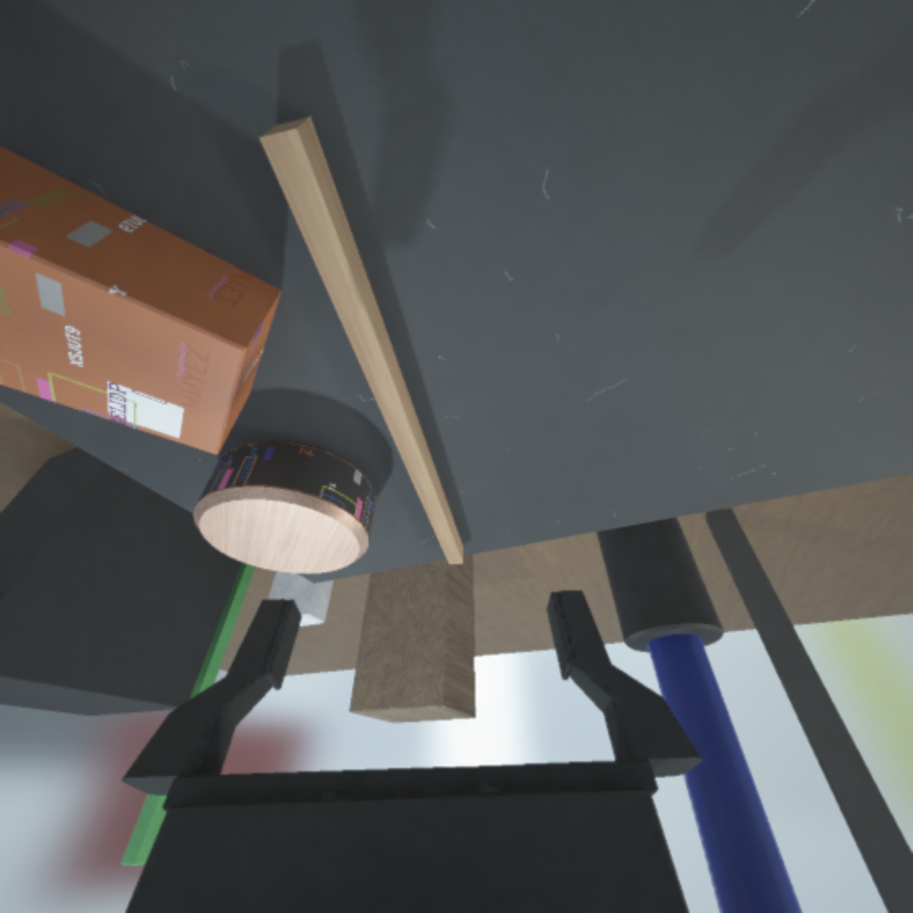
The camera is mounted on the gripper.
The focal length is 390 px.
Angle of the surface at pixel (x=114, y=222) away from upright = 0°
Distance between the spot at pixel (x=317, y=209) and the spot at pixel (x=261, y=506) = 12.3 cm
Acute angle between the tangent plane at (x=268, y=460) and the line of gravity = 0°
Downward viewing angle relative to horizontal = 40°
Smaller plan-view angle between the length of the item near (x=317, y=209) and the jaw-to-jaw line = 80°
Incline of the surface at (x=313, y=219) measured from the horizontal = 0°
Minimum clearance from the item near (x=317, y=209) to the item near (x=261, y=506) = 2.7 cm
